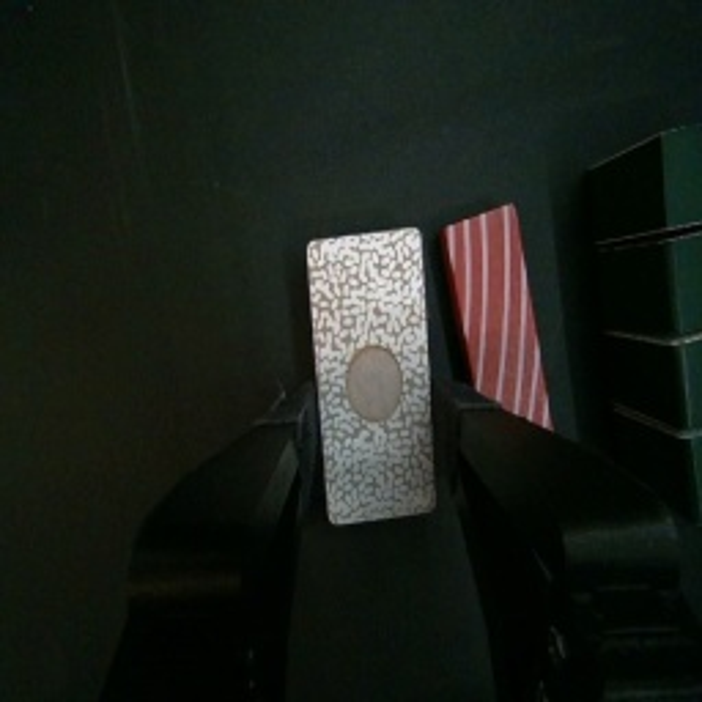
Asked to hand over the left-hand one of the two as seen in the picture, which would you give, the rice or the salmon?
the rice

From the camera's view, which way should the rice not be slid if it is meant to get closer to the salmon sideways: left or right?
left

